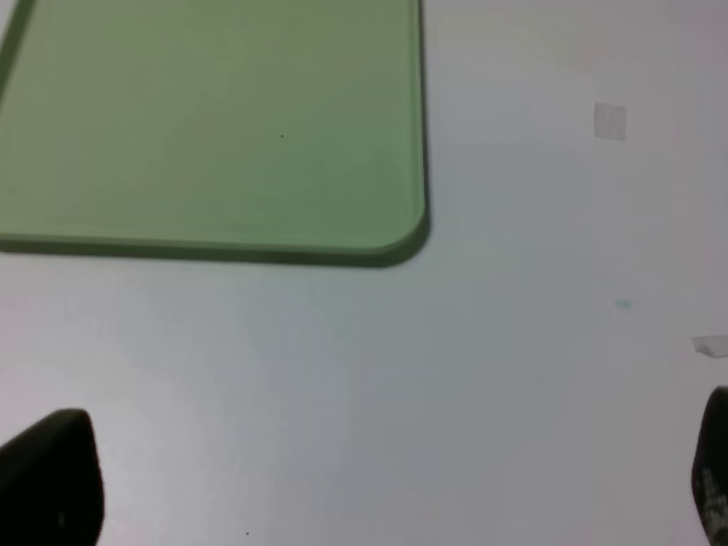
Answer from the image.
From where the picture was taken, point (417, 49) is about 47.9 cm away.
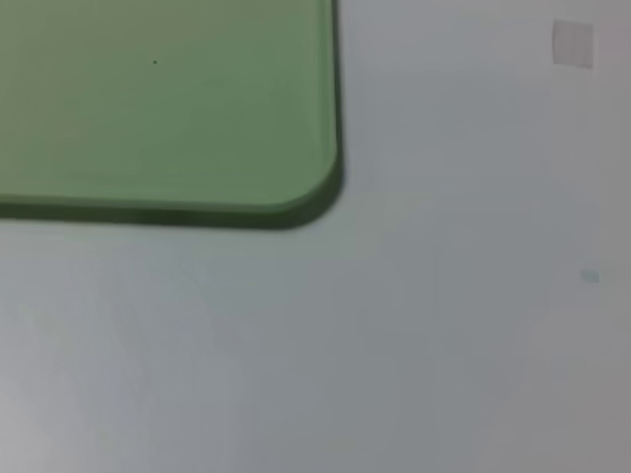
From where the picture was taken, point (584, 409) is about 37.8 cm away.
